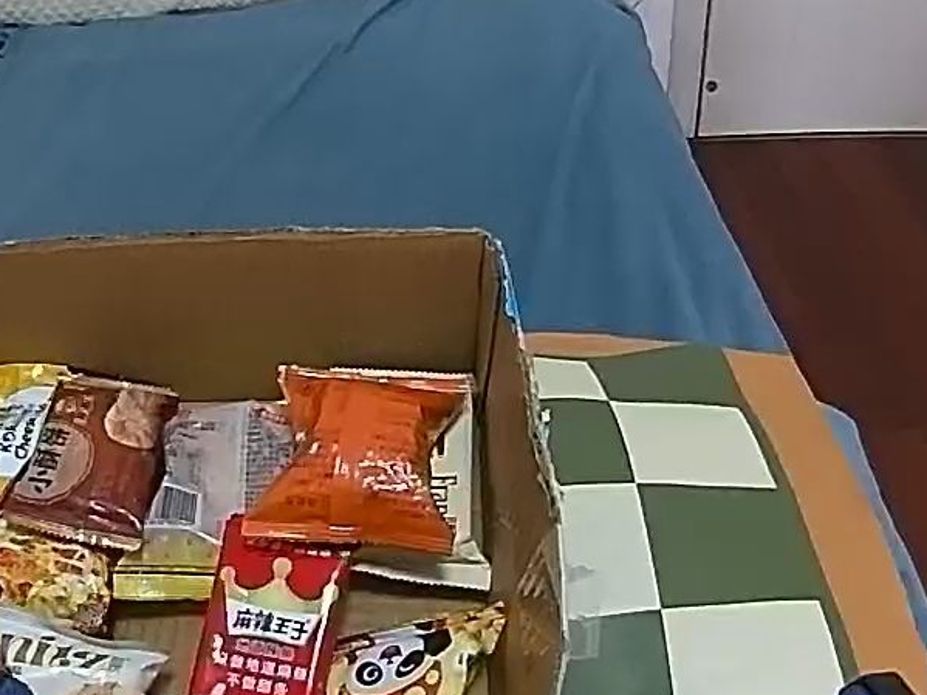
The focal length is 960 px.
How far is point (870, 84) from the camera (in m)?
1.966
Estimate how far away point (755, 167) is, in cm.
194.1
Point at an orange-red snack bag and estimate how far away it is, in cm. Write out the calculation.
Position in the image: (362, 426)
Opposite edges: (352, 544), (364, 370)
Apparent size = sqrt((364 - 352)**2 + (544 - 370)**2) = 174 px
Real size ~ 7.7 cm
Distance from the camera = focal length * real size / apparent size = 960 * 7.7 / 174 = 42.5 cm
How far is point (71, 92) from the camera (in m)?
1.415
